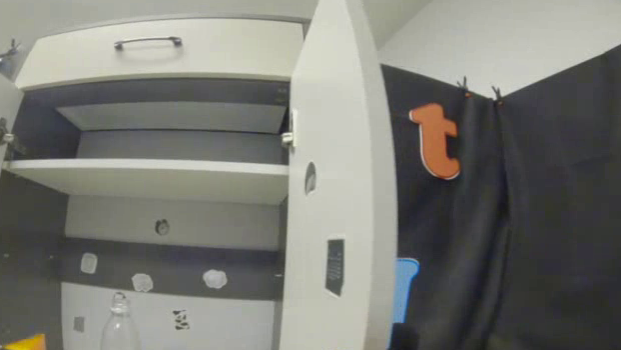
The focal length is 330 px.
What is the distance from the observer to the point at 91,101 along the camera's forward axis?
0.458 meters

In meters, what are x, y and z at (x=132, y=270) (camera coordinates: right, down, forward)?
(-0.371, 0.221, 0.567)

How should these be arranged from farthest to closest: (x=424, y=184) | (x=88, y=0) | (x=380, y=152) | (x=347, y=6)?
1. (x=88, y=0)
2. (x=424, y=184)
3. (x=347, y=6)
4. (x=380, y=152)

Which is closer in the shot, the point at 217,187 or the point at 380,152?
the point at 380,152

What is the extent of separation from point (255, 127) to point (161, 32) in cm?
29.5

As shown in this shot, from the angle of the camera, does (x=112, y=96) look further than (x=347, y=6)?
Yes

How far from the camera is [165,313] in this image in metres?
0.559

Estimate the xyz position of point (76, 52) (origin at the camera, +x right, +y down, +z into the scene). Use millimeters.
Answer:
(-369, -259, 401)

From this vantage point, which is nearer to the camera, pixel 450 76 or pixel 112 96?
pixel 112 96

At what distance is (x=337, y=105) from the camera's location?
23.8 cm

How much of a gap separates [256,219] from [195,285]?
8.15 inches

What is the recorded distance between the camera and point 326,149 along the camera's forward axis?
10.22 inches

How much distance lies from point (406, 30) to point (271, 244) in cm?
226.9

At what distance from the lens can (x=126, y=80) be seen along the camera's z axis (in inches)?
16.20

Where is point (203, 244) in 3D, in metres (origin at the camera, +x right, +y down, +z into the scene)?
(-0.223, 0.163, 0.626)

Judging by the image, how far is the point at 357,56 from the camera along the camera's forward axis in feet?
0.655

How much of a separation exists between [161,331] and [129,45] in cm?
63.7

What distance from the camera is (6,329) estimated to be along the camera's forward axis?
0.287m

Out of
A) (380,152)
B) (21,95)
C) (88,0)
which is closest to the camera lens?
(380,152)

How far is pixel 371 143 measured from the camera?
0.588 ft

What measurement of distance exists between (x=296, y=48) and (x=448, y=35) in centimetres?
173.4

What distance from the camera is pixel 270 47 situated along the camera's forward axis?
47.9 centimetres

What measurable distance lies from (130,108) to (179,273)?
395mm
